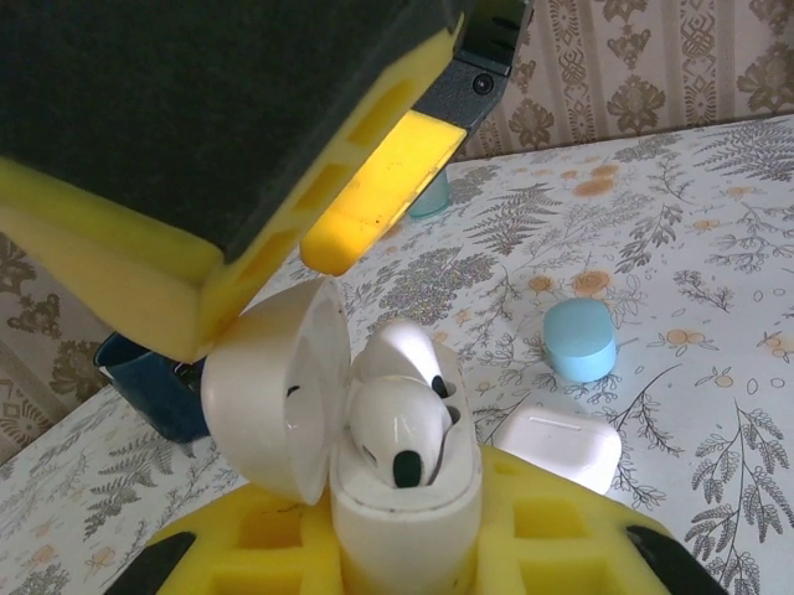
Okay, the white charging case at (577, 446) versus the lid at (277, 371): which one's closer to the camera?
=> the lid
Any idea how wide the earbud at (401, 422) is (metres)?
=> ~0.013 m
What's the depth to the earbud at (401, 422) (metres)?
=> ~0.061 m
